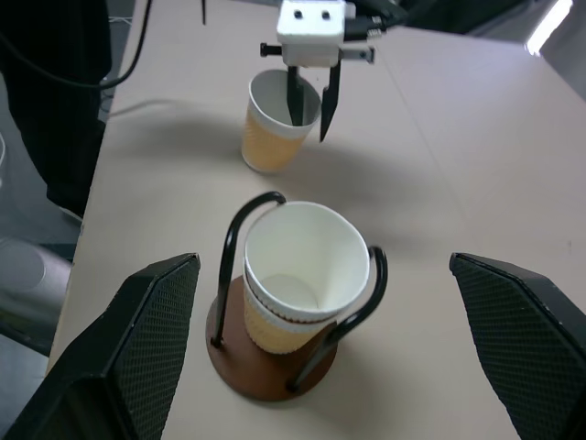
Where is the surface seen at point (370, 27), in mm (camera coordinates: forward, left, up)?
(246, -56, 131)

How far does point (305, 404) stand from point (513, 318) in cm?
22.5

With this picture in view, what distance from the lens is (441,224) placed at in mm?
403

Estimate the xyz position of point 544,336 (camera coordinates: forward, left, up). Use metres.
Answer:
(0.066, -0.047, -0.022)

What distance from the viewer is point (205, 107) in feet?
1.449

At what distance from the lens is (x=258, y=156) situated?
38.4 cm

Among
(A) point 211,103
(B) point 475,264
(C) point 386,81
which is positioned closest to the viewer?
(B) point 475,264

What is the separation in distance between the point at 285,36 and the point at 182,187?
18.7 centimetres

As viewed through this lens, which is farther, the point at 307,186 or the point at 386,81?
the point at 386,81

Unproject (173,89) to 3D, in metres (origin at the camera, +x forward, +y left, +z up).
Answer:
(0.449, 0.143, 0.162)

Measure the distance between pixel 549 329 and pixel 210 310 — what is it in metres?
0.251

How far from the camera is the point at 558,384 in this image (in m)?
0.063

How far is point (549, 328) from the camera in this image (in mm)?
65

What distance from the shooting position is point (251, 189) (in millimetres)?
380

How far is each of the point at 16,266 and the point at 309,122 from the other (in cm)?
36.9

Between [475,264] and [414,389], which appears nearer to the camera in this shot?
[475,264]

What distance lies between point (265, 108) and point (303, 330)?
247 millimetres

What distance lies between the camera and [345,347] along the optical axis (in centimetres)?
29.5

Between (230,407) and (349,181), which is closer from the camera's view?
(230,407)

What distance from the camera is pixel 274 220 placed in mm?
231

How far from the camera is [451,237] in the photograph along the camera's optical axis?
1.293ft

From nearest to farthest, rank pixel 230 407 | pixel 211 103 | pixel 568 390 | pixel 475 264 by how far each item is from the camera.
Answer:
pixel 568 390
pixel 475 264
pixel 230 407
pixel 211 103

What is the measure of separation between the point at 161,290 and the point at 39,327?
0.466 m
